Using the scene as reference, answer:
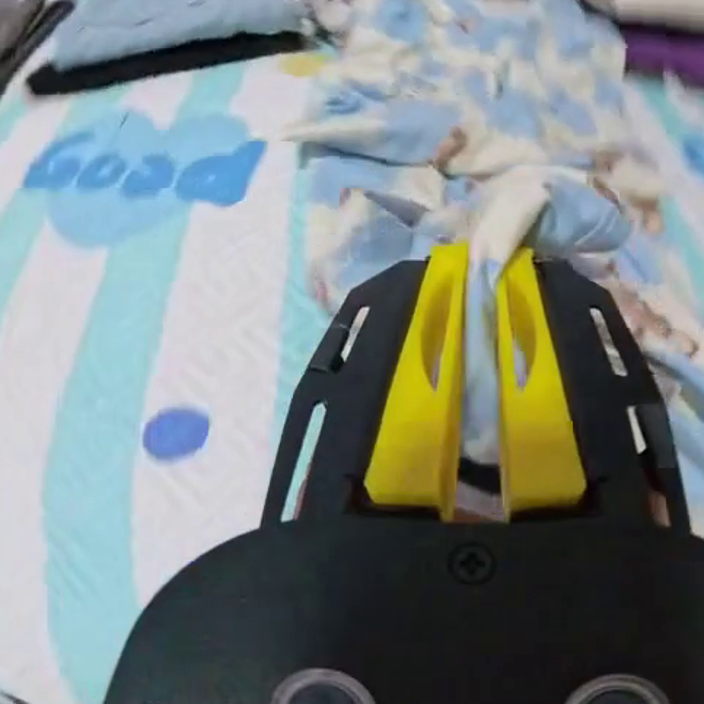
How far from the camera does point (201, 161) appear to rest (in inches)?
14.12

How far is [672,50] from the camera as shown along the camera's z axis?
38.2cm

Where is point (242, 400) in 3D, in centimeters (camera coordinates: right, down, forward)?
(-6.5, 2.9, 24.8)

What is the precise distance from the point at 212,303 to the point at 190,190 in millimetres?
134

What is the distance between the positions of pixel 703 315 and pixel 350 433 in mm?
342

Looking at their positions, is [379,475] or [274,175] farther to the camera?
[274,175]

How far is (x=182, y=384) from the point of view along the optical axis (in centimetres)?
25.3

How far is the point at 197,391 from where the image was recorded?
0.822 ft

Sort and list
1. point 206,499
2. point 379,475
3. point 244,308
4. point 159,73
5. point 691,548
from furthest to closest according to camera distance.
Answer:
1. point 159,73
2. point 244,308
3. point 206,499
4. point 379,475
5. point 691,548

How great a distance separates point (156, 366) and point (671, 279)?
409 mm

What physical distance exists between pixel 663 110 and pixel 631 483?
0.633 metres

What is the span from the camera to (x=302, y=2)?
0.404 metres

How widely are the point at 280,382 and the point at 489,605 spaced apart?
21.3cm

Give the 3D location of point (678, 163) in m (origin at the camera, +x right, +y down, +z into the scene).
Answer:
(0.384, -0.213, 0.343)

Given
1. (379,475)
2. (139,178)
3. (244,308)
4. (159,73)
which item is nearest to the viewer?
(379,475)

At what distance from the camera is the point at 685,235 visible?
293 mm

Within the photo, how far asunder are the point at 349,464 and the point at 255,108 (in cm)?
43.2

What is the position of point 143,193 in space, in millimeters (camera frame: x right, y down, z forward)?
(-198, -128, 343)

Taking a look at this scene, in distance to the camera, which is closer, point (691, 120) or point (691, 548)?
point (691, 548)

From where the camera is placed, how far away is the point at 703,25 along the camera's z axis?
34.5 centimetres

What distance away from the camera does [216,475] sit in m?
0.227

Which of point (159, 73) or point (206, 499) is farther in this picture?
point (159, 73)

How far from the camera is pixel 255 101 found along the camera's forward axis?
0.401 metres
